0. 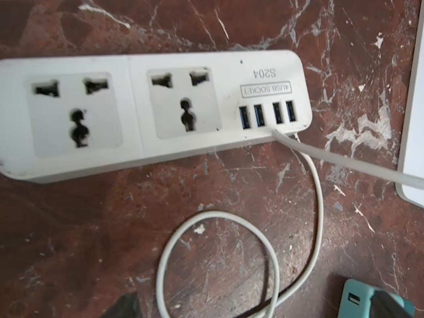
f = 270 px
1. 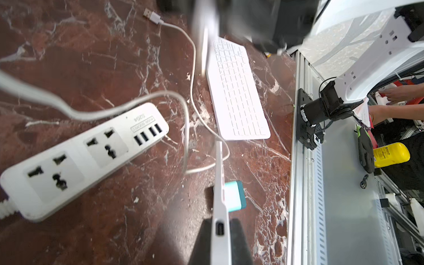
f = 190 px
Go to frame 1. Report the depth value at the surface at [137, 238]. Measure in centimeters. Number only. 23.8
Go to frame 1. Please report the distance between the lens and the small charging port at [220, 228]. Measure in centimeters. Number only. 7.9
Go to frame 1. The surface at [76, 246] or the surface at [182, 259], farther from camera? surface at [182, 259]
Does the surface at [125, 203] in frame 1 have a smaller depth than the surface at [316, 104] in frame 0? no
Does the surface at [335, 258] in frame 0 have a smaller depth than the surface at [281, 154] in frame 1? yes
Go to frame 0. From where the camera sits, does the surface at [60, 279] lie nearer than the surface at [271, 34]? yes
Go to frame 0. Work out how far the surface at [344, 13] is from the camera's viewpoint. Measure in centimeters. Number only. 21.8
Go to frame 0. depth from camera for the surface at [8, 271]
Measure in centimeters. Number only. 14.9
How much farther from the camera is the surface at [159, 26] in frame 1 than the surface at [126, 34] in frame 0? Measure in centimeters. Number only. 19.3
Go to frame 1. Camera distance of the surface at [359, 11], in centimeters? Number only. 20.6
